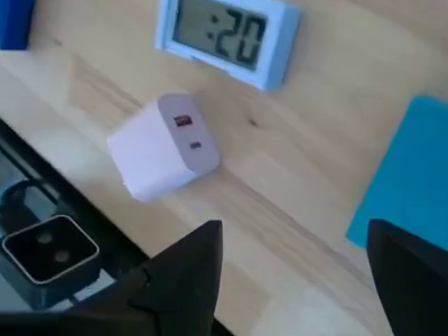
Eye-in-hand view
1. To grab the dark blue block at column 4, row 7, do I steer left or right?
left
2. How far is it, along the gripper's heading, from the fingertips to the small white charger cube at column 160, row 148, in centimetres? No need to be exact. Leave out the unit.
7
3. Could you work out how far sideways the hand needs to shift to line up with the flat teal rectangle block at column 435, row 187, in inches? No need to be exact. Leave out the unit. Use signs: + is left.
-2
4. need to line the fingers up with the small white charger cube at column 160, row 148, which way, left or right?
left
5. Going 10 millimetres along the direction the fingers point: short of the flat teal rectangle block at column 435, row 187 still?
Yes
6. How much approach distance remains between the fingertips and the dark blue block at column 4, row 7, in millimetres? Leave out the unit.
146
